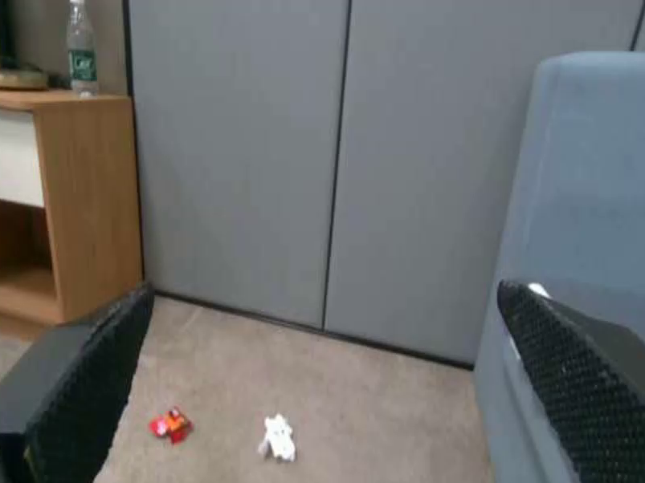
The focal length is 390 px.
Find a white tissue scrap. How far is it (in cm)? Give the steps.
Position in the image: (278, 440)
Edge pixels: (275, 457), (283, 417)
Size in the image = sqrt((283 - 275)^2 + (457 - 417)^2) = 41 px
Physical size: about 7.1 cm
Depth = focal length * physical size / size in the image = 390 * 7.1 / 41 = 67.5 cm
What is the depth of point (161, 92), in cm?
100.9
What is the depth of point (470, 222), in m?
0.86
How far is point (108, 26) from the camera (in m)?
1.00
